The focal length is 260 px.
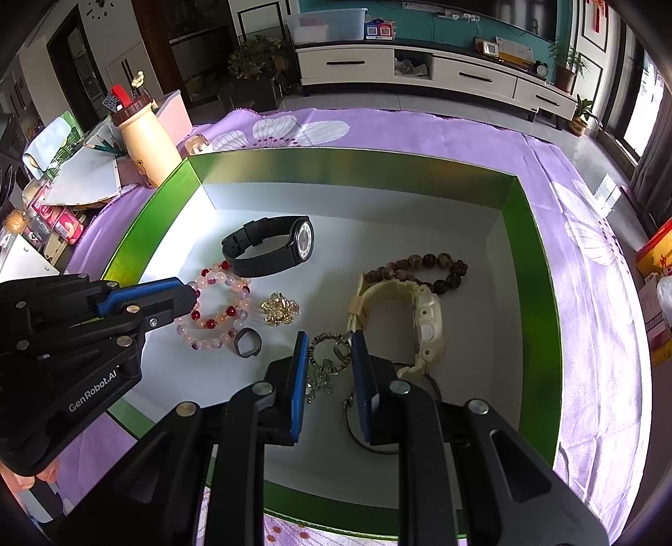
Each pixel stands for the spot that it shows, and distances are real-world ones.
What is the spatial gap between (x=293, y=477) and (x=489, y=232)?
0.236 meters

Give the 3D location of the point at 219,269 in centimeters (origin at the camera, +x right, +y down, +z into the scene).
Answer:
(-9.8, -0.3, 21.1)

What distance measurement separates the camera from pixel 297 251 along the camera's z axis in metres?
0.185

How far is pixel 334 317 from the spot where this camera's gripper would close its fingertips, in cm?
5.1

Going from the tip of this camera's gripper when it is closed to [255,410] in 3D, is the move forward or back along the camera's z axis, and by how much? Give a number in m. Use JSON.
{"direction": "back", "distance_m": 0.064}

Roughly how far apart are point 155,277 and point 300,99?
1.758 metres

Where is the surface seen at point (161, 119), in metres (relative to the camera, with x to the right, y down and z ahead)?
(-0.293, -0.266, 0.314)

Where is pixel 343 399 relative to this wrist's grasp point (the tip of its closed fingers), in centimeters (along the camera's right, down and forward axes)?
(0.6, 4.3, 2.0)

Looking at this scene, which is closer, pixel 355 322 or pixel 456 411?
pixel 456 411

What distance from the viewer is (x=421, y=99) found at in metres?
1.346

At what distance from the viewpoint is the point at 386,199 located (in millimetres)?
196

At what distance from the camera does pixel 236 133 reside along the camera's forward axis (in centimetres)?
36.3

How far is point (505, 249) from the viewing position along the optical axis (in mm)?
159

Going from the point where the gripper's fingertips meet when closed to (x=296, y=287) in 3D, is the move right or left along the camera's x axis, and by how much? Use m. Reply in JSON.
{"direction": "left", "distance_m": 0.028}

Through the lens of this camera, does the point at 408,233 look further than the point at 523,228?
Yes

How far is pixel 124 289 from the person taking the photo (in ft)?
0.357

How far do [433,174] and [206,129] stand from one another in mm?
428

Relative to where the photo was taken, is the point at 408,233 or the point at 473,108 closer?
the point at 408,233

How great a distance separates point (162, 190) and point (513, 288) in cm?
27.8

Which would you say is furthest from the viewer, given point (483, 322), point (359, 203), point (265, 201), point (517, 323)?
point (265, 201)

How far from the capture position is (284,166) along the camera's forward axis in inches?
7.52

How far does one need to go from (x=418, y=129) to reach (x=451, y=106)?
1479mm

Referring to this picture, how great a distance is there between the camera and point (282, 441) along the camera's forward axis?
65 mm

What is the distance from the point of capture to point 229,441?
2.03 inches

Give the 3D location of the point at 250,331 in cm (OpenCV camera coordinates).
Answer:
(-5.9, 4.2, 17.7)

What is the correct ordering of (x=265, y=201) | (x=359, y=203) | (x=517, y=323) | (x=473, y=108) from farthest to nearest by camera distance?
1. (x=473, y=108)
2. (x=265, y=201)
3. (x=359, y=203)
4. (x=517, y=323)

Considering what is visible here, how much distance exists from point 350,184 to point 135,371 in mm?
184
